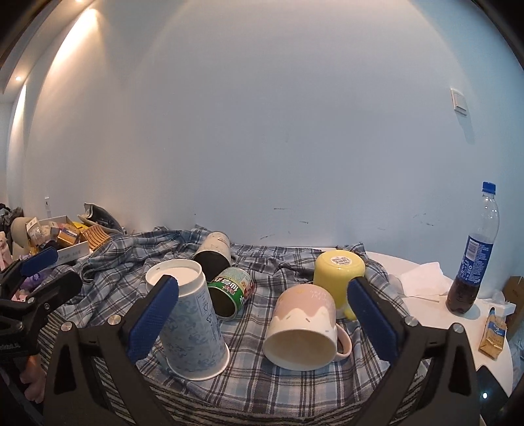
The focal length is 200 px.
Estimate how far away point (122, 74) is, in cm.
48.7
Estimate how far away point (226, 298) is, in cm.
28.7
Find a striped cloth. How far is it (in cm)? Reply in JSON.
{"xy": [253, 389], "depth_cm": 16.7}
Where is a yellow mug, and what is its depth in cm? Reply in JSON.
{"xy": [335, 266], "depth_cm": 27.7}
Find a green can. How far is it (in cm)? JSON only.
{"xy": [232, 287], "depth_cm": 29.3}
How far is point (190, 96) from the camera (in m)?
0.50
